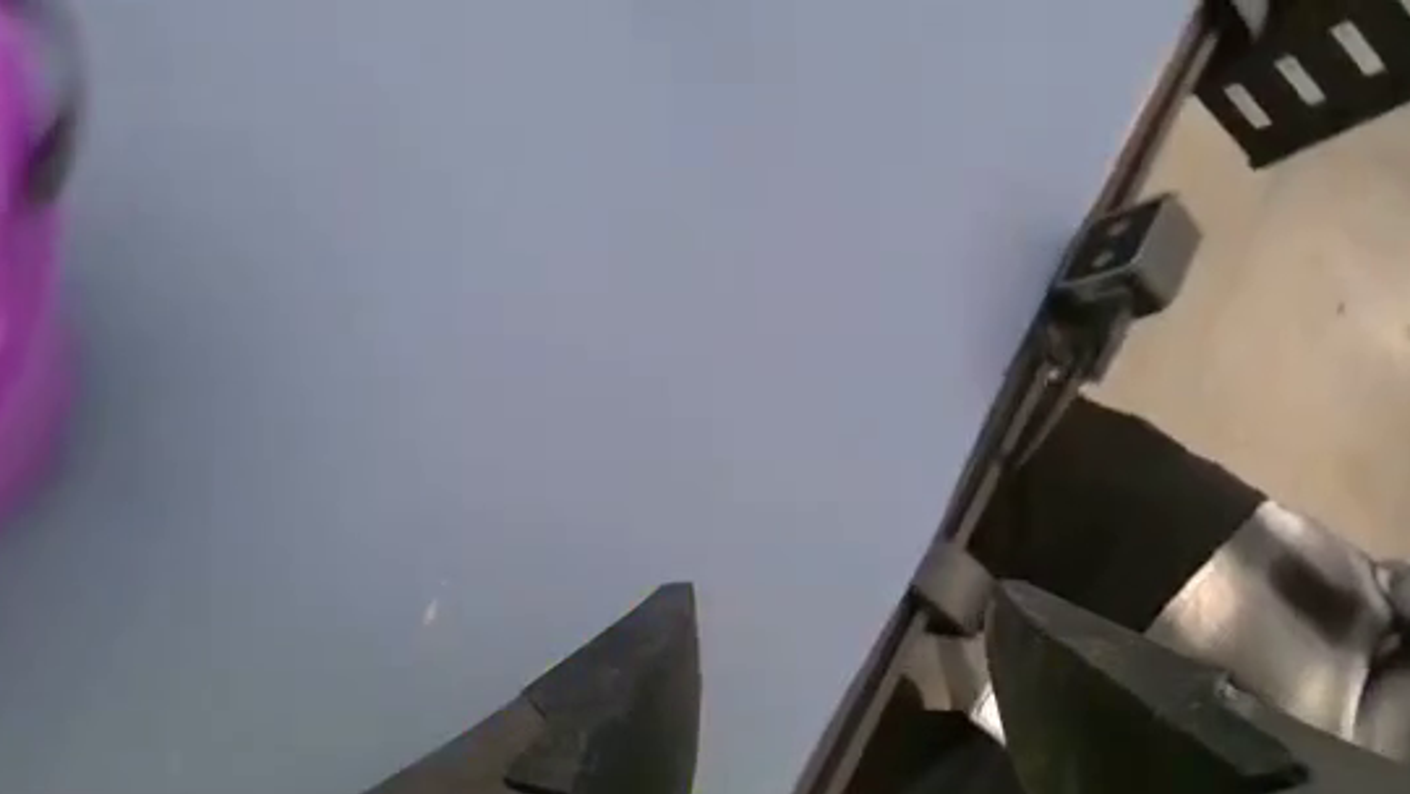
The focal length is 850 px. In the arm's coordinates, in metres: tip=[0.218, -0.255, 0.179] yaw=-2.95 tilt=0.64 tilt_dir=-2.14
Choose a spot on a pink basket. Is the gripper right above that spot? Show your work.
Pink basket: at (14, 403)
Spot straight below the gripper: (536, 587)
Error right in the image ~ -0.119 m
Error up in the image ~ 0.039 m
Image right, in the arm's axes = (cos(yaw), sin(yaw)) = (cos(-2.95), sin(-2.95)) = (-0.982, -0.190)
Image up, in the arm's axes = (-sin(yaw), cos(yaw)) = (0.190, -0.982)
Move = error right * image right + error up * image up = -0.119 * (-0.982, -0.190) + 0.039 * (0.190, -0.982) = (0.124, -0.016) m
Target = tip + move = (0.218, -0.255) + (0.124, -0.016) = (0.342, -0.271) m
Distance to move = sqrt(0.124**2 + (-0.016)**2) = 0.125 m
Lined up (within 0.02 m)? 0.125 >= 0.02, so no
